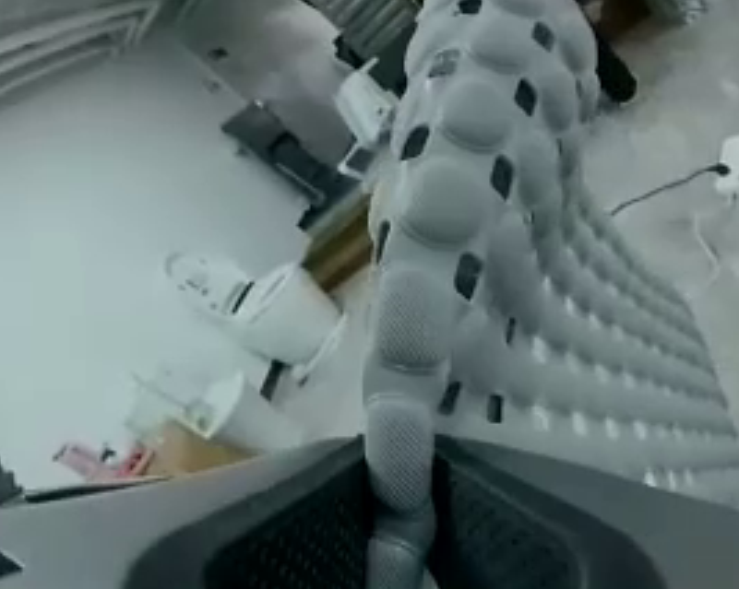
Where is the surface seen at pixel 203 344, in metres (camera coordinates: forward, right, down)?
(2.751, -1.089, 0.340)

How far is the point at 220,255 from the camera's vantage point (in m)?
3.113

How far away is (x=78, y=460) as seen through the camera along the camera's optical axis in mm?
1584

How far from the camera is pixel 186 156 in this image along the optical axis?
3236 mm

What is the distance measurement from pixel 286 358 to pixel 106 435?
3.768 ft

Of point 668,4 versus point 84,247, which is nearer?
point 668,4

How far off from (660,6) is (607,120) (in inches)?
35.90

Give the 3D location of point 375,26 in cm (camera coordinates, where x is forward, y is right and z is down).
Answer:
(251.8, 0.6, -181.0)

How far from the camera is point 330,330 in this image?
2.684m

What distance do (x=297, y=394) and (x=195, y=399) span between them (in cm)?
70.6

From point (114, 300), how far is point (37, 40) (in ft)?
5.566

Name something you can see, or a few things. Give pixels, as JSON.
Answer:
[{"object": "mat", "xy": [491, 183]}]

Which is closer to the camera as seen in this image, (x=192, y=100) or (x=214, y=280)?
(x=214, y=280)

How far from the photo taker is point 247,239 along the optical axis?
3.367 meters

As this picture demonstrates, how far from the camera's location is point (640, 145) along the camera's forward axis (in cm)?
136.4

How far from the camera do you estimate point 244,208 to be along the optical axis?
11.416 ft

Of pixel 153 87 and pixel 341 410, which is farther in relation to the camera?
pixel 153 87

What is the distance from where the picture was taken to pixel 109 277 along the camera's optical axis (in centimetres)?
246.2
